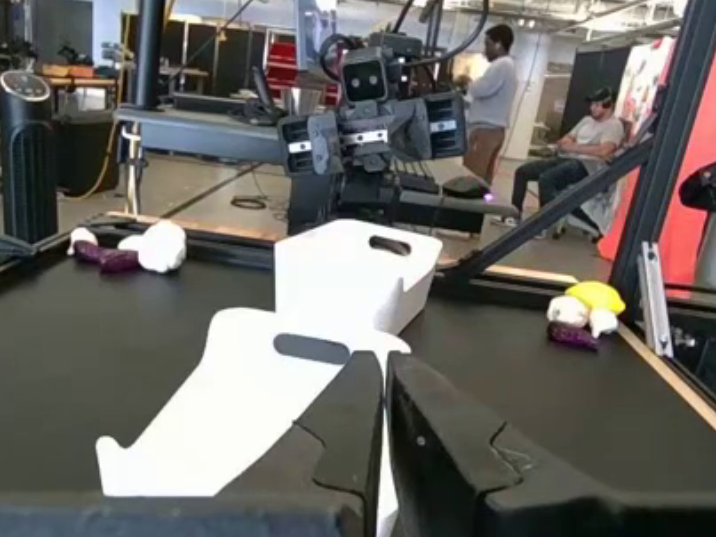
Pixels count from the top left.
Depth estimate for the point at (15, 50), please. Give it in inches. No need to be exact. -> roughly 158 inches
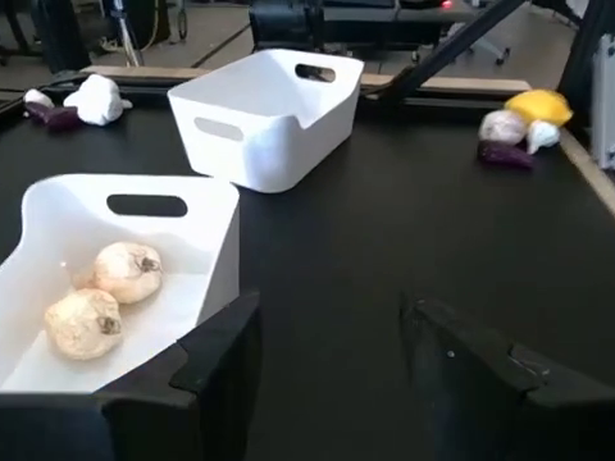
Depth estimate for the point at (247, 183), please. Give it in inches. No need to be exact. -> roughly 15 inches
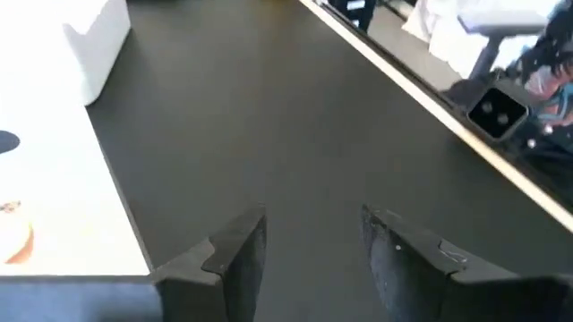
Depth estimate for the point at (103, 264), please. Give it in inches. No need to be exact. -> roughly 7 inches
